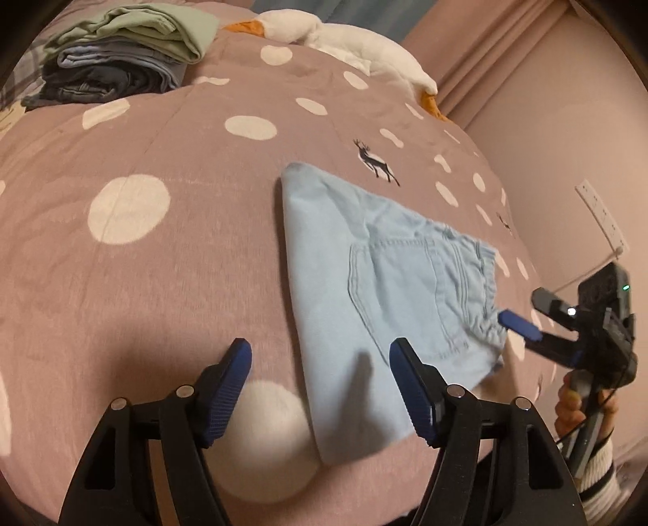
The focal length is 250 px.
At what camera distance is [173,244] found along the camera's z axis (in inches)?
5.46

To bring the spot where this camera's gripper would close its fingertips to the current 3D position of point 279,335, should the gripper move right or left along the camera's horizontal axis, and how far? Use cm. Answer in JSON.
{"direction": "left", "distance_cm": 2.6}

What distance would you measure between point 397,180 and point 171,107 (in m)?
0.336

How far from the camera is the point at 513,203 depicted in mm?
1019

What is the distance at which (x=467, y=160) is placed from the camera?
631mm

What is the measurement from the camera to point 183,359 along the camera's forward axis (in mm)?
110

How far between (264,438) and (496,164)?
162.3 cm

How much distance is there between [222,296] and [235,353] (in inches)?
2.11

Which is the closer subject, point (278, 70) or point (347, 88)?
point (278, 70)

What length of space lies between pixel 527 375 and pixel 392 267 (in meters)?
0.339

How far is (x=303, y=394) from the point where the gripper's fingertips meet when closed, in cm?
3.4

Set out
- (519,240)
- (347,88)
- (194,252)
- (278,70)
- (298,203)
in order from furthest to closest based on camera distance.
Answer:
1. (519,240)
2. (347,88)
3. (278,70)
4. (298,203)
5. (194,252)

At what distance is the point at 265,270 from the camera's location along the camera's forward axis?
16.3 cm

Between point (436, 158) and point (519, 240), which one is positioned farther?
point (519, 240)

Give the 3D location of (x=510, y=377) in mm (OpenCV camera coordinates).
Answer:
(256, 137, 248)

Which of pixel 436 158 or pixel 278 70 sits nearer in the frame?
pixel 278 70

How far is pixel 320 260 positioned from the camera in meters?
0.160

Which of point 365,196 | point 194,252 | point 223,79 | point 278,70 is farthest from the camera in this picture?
point 278,70

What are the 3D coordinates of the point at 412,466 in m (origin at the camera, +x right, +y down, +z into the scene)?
(0.064, 0.136, 0.131)

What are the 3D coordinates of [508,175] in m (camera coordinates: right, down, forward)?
(1.045, -0.574, 1.031)

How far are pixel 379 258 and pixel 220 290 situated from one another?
114 millimetres

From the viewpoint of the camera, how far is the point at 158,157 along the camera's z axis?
6.52 inches

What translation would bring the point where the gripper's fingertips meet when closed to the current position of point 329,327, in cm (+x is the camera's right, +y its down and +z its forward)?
(0.4, -0.6, 0.9)

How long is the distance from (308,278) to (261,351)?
52 mm

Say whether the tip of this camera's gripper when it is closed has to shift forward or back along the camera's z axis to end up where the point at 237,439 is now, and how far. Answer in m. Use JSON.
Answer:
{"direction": "back", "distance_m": 0.029}

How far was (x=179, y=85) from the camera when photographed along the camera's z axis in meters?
0.233

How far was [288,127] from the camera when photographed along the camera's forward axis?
290 millimetres
